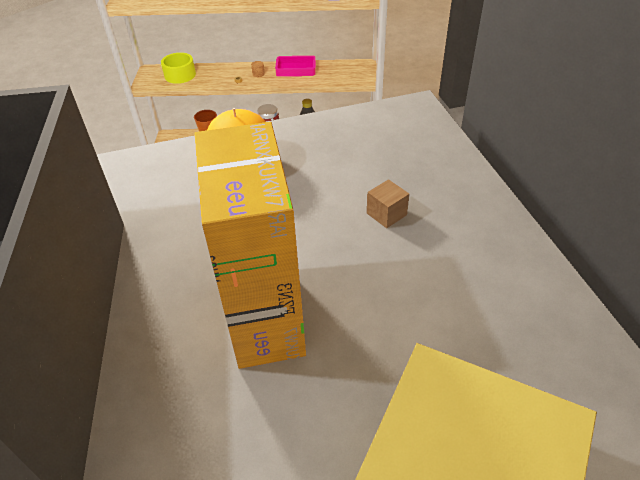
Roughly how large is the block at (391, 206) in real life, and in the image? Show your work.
True size ≈ 4.7 cm
Edge pixels: (370, 190), (404, 216)
Size in pixels = √((404 - 370)² + (216 - 190)²) = 43 px
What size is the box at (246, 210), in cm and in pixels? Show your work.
True size ≈ 19.7 cm
Edge pixels: (235, 127), (268, 362)
Size in pixels = √((268 - 235)² + (362 - 127)²) = 237 px
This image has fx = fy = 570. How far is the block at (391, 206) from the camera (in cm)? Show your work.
Distance from the camera = focal length × true size / size in pixels = 570 × 4.7 / 43 = 62.3 cm
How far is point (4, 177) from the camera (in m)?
0.539
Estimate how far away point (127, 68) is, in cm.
266.7
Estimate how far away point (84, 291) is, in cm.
47.0
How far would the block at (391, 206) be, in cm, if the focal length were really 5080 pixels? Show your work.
Distance from the camera = focal length × true size / size in pixels = 5080 × 4.7 / 43 = 555.3 cm
